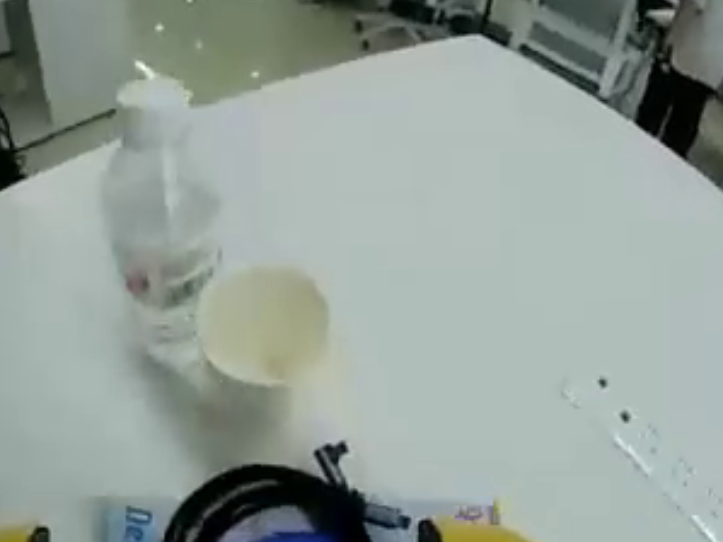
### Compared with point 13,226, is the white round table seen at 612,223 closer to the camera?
No.

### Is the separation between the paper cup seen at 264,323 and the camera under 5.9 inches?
No.

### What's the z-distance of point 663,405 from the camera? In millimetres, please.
360 millimetres.

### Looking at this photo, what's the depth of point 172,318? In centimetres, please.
26.8 centimetres.

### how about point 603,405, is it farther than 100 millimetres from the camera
Yes.

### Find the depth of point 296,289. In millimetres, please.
255 millimetres.

